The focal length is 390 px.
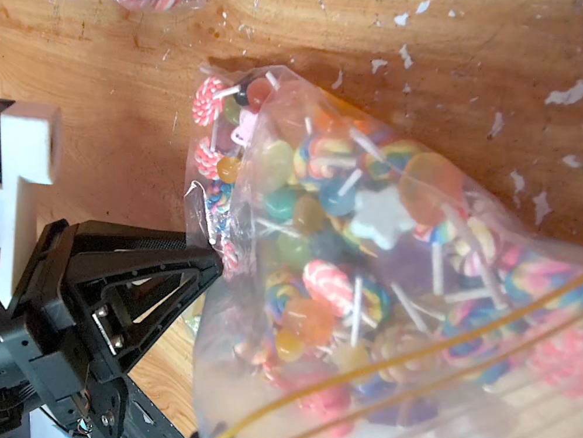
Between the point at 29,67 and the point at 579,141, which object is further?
the point at 29,67

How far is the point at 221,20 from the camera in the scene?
0.717ft

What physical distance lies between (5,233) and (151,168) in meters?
0.12

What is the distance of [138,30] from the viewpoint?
25.7 centimetres

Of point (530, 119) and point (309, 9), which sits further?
point (309, 9)

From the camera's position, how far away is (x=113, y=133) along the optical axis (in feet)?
0.95

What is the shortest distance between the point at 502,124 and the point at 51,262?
0.20 metres

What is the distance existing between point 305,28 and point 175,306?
0.486 ft

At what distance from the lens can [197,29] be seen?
0.23 metres

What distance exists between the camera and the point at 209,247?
206 mm

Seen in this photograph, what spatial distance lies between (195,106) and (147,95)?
0.285 ft

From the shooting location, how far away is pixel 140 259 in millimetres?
198

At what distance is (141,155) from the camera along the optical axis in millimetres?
274

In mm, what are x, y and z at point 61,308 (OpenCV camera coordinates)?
(-111, 40, 170)

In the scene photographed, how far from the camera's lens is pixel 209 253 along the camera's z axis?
20.5 centimetres

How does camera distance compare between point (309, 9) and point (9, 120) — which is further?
point (309, 9)

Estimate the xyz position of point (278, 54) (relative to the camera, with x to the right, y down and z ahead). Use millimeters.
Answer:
(-8, -77, 203)

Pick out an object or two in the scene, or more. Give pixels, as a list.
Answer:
- zip (400, 362)
